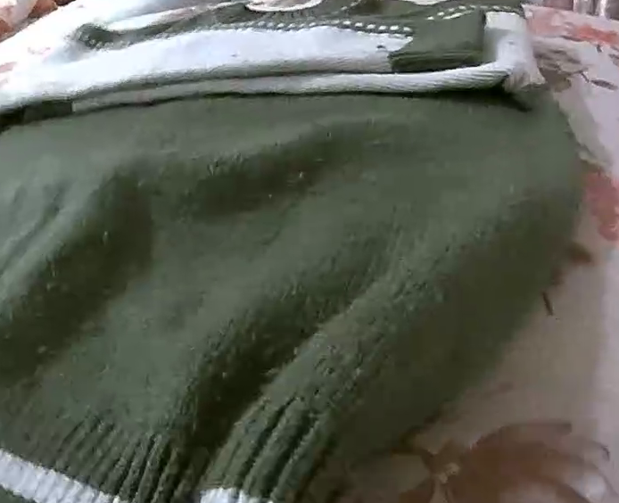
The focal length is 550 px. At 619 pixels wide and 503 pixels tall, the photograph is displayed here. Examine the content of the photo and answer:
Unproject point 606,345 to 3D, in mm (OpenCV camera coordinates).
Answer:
(100, 26, 164)

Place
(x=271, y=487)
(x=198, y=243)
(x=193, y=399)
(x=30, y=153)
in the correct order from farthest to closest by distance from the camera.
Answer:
(x=30, y=153) > (x=198, y=243) > (x=193, y=399) > (x=271, y=487)

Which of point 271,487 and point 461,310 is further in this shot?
point 461,310

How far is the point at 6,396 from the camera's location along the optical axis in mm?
145

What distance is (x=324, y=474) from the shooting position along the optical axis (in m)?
0.10

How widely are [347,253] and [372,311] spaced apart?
41 millimetres

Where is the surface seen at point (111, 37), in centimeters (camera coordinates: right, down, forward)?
(-17.9, -21.5, 48.2)

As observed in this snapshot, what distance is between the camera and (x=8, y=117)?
15.62 inches

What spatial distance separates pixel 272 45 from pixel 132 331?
0.858 ft

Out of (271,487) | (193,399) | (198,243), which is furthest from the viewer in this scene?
(198,243)

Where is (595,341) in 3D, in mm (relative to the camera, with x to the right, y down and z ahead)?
(97, 25, 166)

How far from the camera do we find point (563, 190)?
0.708 feet

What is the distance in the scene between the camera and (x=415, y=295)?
145 mm

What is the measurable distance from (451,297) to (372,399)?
4.5 centimetres

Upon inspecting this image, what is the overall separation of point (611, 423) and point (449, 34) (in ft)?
0.93

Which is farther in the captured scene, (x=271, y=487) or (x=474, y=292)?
(x=474, y=292)

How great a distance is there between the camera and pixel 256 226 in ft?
0.67

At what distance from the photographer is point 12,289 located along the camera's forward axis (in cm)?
18.0

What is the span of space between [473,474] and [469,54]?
26.3 centimetres

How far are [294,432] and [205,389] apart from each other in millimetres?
34

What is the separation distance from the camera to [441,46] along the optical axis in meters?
0.33

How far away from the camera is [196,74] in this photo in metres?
0.35

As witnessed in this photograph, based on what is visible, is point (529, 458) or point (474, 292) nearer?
point (529, 458)
